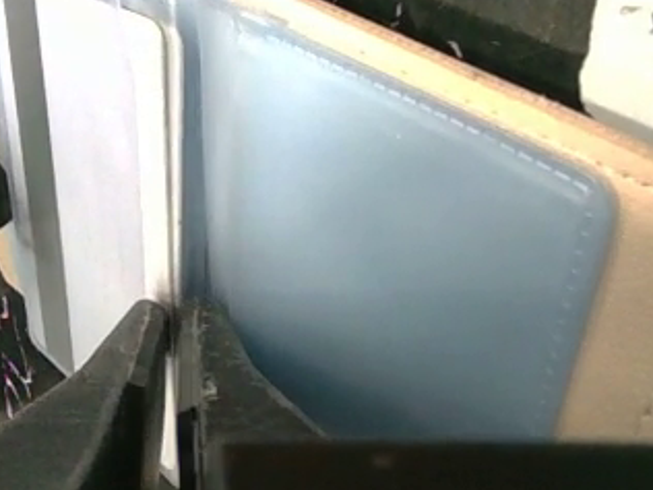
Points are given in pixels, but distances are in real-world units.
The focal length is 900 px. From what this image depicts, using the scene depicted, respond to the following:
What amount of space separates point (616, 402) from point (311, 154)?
4.8 cm

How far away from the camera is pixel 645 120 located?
0.090m

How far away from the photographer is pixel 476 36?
0.100 m

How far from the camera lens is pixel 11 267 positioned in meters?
0.197

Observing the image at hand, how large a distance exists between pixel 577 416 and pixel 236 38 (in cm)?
6.5

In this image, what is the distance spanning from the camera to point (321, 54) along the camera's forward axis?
0.111m

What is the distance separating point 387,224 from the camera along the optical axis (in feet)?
0.364

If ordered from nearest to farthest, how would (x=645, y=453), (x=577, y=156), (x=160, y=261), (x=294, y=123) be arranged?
(x=645, y=453) → (x=577, y=156) → (x=294, y=123) → (x=160, y=261)

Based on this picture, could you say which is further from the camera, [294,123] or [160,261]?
[160,261]

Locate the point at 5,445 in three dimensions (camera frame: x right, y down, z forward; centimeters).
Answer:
(-3.0, 1.9, 8.1)

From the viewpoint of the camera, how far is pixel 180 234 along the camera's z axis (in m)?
0.143

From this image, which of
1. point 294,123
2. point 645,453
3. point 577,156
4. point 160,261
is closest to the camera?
point 645,453

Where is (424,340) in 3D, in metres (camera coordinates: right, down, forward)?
(0.012, 0.011, 0.112)

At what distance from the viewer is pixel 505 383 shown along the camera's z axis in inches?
4.09

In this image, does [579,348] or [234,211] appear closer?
[579,348]

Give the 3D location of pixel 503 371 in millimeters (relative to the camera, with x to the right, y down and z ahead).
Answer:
(19, 14, 104)

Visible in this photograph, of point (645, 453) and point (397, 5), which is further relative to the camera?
point (397, 5)

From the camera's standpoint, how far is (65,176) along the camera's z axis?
16.5cm

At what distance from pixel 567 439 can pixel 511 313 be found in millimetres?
14

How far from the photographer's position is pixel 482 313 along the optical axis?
10.3 cm

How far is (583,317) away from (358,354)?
3.7 centimetres

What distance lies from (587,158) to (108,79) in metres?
0.085
